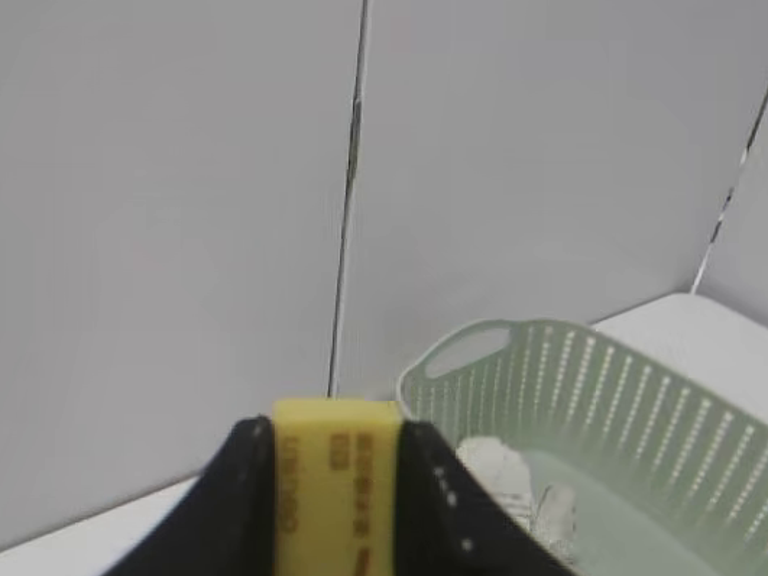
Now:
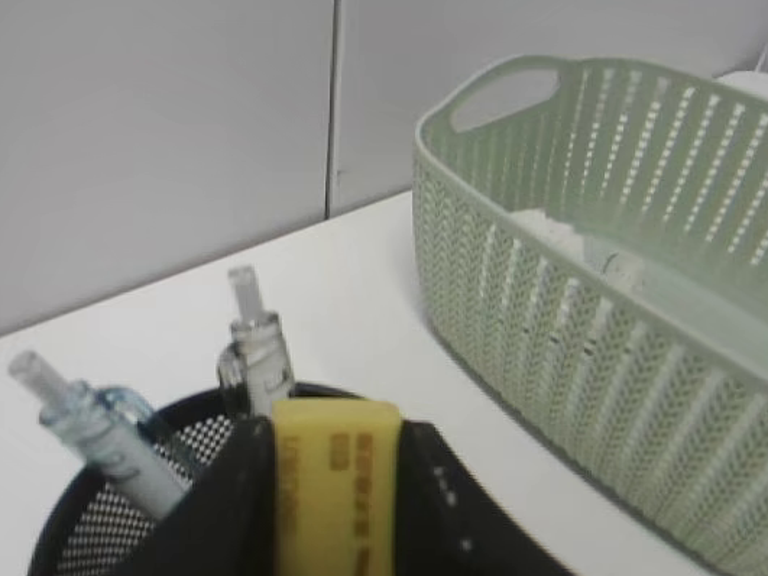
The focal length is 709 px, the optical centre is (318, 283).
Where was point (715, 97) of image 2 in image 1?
[629, 358]
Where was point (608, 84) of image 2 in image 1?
[549, 337]
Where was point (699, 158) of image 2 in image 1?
[622, 401]
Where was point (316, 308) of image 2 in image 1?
hidden
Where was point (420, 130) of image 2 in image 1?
[400, 383]
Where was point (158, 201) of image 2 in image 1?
[194, 422]
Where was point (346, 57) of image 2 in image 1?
[346, 311]
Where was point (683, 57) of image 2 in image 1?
[624, 287]
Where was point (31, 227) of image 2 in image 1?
[97, 448]
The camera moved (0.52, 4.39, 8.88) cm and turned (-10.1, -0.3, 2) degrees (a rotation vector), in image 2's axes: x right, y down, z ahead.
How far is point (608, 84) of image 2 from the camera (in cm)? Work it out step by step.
Same point in image 1: (549, 337)
Lens distortion: small
Without the rotation = (549, 337) rotated by (10.1, 0.3, -2) degrees = (553, 203)
Parallax in y = 203 - 84 = 119 px
Pixels from centre = 203 - 283 = -80 px
Depth = (focal length × move down - pixels from centre × move ahead) / parallax = (709 × 4.39 - (-80) × 8.88) / 119 = (3112.51 - (-710.4)) / 119 = 3822.91 / 119 = 32.1 cm
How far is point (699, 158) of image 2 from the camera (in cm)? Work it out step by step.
Same point in image 1: (622, 401)
Lens distortion: small
Without the rotation = (622, 401) rotated by (10.1, 0.3, -2) degrees = (624, 264)
Parallax in y = 264 - 158 = 106 px
Pixels from centre = 264 - 283 = -19 px
Depth = (focal length × move down - pixels from centre × move ahead) / parallax = (709 × 4.39 - (-19) × 8.88) / 106 = (3112.51 - (-168.72)) / 106 = 3281.23 / 106 = 31.0 cm
